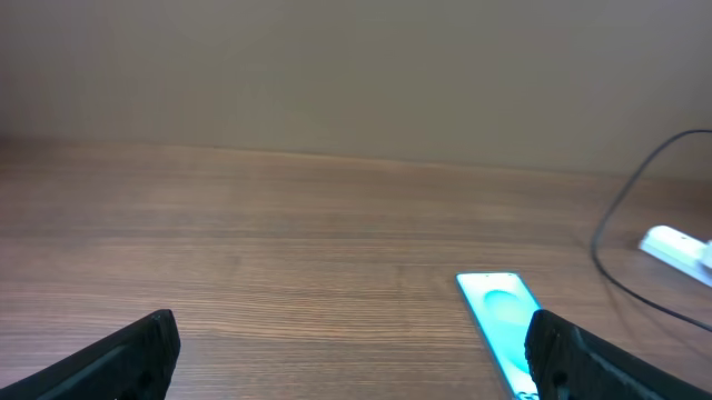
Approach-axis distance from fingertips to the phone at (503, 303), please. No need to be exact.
19 centimetres
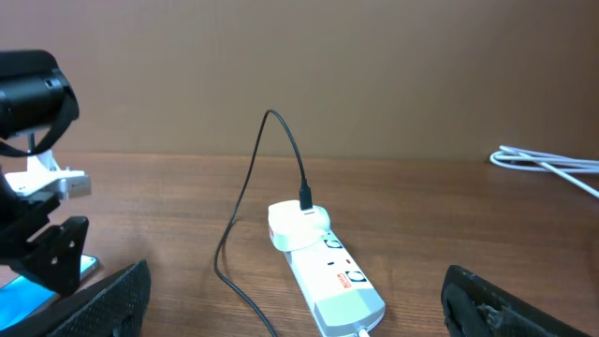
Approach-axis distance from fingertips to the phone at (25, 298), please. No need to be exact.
16 centimetres
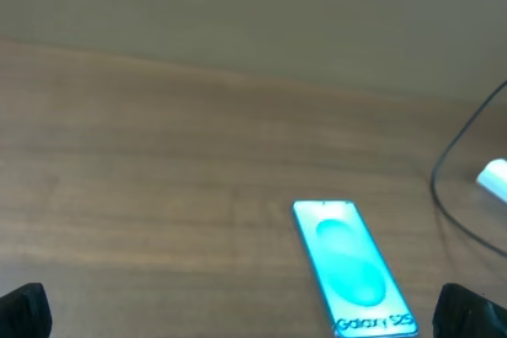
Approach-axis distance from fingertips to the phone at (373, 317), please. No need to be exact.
15 centimetres
